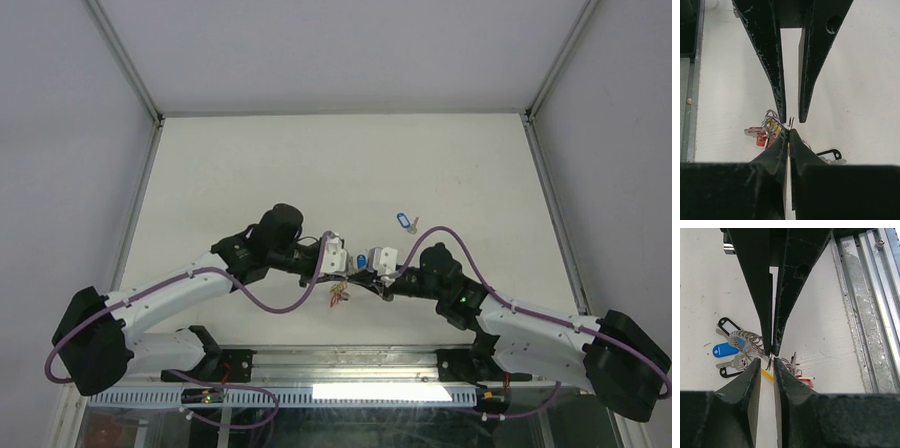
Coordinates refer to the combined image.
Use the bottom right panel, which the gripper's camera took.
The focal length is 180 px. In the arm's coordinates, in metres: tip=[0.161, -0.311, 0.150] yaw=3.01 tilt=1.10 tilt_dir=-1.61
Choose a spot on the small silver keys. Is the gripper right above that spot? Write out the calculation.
Small silver keys: pixel (735, 361)
Going straight down, the gripper lands at: (784, 369)
Error right in the image ≈ -0.080 m
Error up in the image ≈ 0.015 m
Image right, in the arm's axes = (cos(yaw), sin(yaw)) = (cos(3.01), sin(3.01)) = (-0.991, 0.131)
Image up, in the arm's axes = (-sin(yaw), cos(yaw)) = (-0.131, -0.991)
Move = error right · image right + error up · image up = -0.080 · (-0.991, 0.131) + 0.015 · (-0.131, -0.991) = (0.077, -0.025) m
Target = tip + move = (0.161, -0.311) + (0.077, -0.025) = (0.238, -0.336) m
Distance to move = √(0.077² + (-0.025)²) = 0.081 m
Lined up (within 0.02 m)? 0.081 ≥ 0.02, so no
